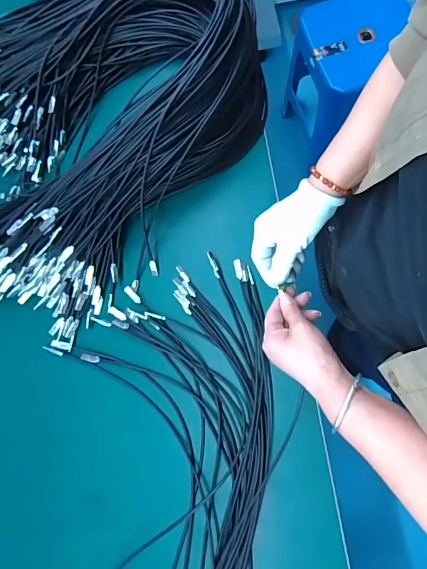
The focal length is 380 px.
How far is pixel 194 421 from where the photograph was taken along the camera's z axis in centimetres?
53.7

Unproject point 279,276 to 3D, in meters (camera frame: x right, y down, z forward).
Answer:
(0.076, -0.012, 0.421)

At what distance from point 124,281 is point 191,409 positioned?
193mm

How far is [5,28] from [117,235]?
1.216 feet

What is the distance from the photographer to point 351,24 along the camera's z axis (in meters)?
0.834

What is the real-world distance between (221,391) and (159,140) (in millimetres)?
338

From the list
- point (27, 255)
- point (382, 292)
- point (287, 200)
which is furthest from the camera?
point (27, 255)

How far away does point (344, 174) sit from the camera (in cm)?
35.4

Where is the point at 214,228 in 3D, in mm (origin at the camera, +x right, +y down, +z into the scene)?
(4, -89, 567)

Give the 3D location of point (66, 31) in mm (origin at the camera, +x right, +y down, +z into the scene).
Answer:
(-224, -391, 565)

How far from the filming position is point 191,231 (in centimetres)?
57.1

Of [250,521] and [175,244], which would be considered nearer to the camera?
[250,521]

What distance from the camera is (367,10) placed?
2.745 ft

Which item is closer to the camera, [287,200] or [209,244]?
[287,200]

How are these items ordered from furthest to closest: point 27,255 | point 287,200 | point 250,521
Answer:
point 27,255
point 250,521
point 287,200

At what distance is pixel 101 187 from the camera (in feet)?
1.653

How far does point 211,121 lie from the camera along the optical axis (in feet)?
1.669

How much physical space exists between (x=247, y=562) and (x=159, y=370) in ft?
0.769

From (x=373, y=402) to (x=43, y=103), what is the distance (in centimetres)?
60.7

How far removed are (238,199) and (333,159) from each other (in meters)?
0.225

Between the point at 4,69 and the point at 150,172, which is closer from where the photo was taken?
the point at 150,172

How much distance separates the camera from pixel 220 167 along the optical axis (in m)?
0.567

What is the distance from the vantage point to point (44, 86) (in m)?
0.572
